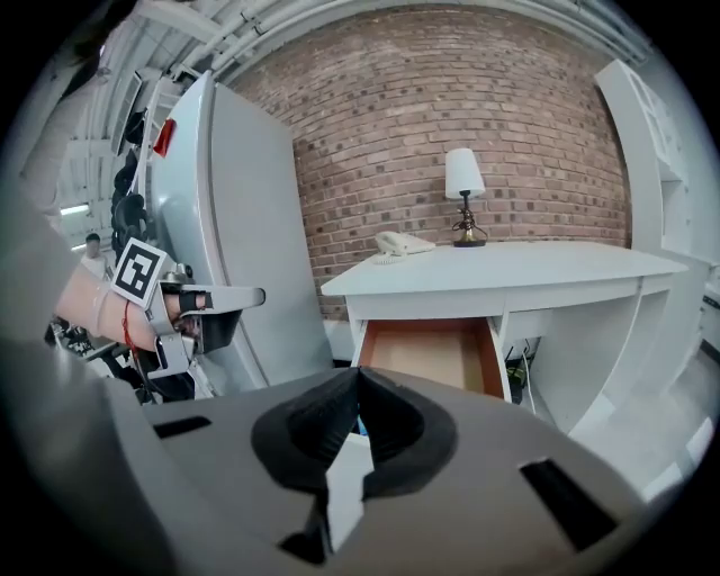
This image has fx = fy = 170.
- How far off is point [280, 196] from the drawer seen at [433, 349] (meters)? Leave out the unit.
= 0.816
